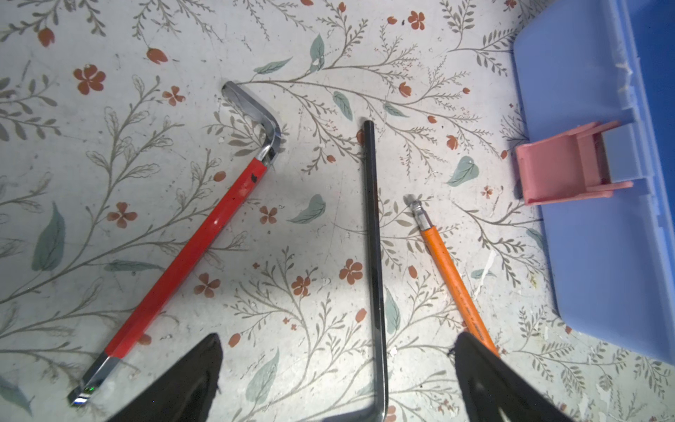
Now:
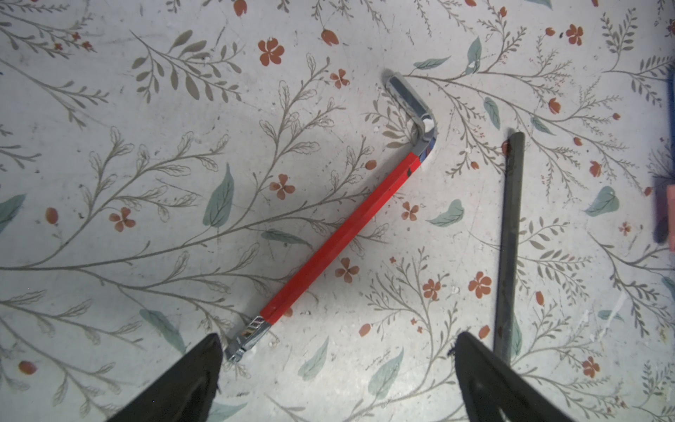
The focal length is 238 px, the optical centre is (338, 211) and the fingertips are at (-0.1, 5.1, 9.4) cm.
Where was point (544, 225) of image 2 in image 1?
[409, 203]
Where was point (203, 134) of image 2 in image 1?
[19, 176]
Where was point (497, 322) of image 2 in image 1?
[373, 303]
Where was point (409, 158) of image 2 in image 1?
[252, 164]
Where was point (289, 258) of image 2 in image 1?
[140, 286]
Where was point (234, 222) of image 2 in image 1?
[70, 261]
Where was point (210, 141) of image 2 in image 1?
[29, 183]
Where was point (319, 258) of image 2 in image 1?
[167, 279]
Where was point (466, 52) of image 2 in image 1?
[308, 51]
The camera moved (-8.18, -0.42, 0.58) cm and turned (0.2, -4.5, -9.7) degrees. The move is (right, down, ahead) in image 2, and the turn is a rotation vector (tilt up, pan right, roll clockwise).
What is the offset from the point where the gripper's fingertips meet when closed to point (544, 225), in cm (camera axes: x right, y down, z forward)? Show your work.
Same point in image 1: (409, 203)
Lens distortion: small
Without the rotation = (409, 203) rotated by (-0.2, 4.5, 9.7) degrees = (430, 218)
Shift in x = 430 - 544 = -114 px
Pixels from centre = 430 - 338 = 92 px
Depth = (focal length * move right - pixels from centre * move ahead) / shift = (238 * (-8.18) - 92 * 0.58) / (-114) = (-1946.84 - 53.36) / (-114) = -2000.2 / (-114) = 17.5 cm
Right of the camera ≈ 15.3 cm
Down from the camera ≈ 1.0 cm
Offset = (right, down, depth) - fingertips = (15.3, 1.0, 17.5) - (-0.1, 5.1, 9.4) = (15.4, -4.1, 8.1) cm
Between the fingers? no
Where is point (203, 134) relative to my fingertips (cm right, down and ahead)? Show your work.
Same point in image 1: (19, 176)
Lens distortion: small
Without the rotation = (19, 176) rotated by (-0.2, 4.5, 9.7) degrees = (76, 133)
Shift in x = 76 - 203 = -127 px
Pixels from centre = 76 - 338 = -262 px
Depth = (focal length * move right - pixels from centre * move ahead) / shift = (238 * (-8.18) - (-262) * 0.58) / (-127) = (-1946.84 - (-151.96)) / (-127) = -1794.88 / (-127) = 14.1 cm
Right of the camera ≈ -8.0 cm
Down from the camera ≈ -4.3 cm
Offset = (right, down, depth) - fingertips = (-8.0, -4.3, 14.1) - (-0.1, 5.1, 9.4) = (-7.9, -9.4, 4.7) cm
Between the fingers? no
